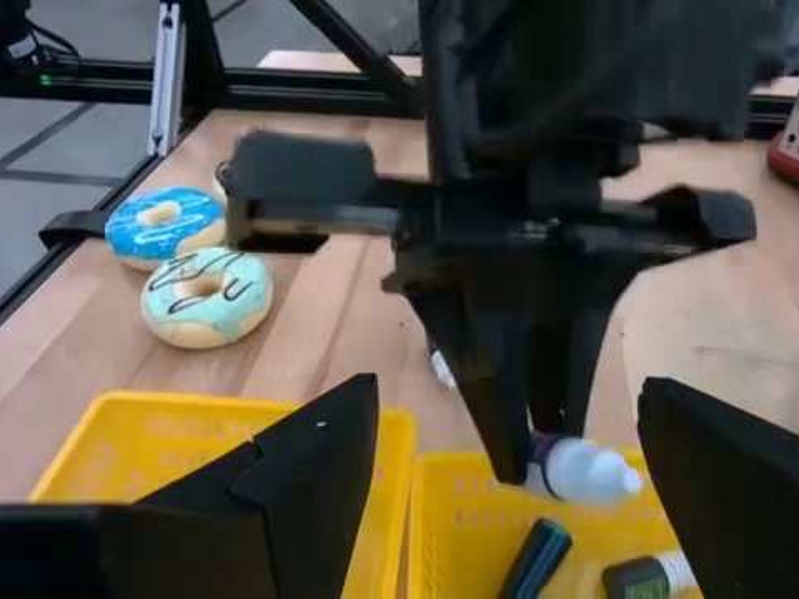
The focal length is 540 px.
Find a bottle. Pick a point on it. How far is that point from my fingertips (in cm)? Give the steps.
Where the fingertips would meet: at (506, 395), depth ≈ 10.9 cm
Bottle: at (581, 473), depth ≈ 15.0 cm
Ahead = object depth − fingertip depth = 15.0 − 10.9 = 4.1 cm
Right of the fingertips ≈ 2.5 cm
Down from the fingertips ≈ 2.9 cm
Straight-line distance = √(ahead² + right² + down²) = √(4.1² + 2.5² + 2.9²) = 5.6 cm
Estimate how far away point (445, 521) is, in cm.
24.7
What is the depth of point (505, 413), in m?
0.158
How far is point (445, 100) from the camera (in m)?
0.155
